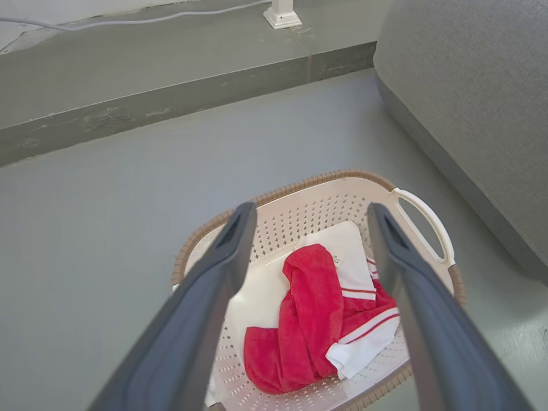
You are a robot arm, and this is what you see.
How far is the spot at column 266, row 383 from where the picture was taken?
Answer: About 34.9 cm.
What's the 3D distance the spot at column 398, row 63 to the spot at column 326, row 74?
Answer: Estimated: 22.5 cm.
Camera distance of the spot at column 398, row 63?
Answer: Roughly 44.2 cm from the viewpoint.
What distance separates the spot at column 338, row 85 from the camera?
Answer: 64.4 cm or so.
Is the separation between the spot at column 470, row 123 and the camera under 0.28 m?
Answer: no
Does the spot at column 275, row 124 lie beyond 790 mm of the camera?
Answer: no
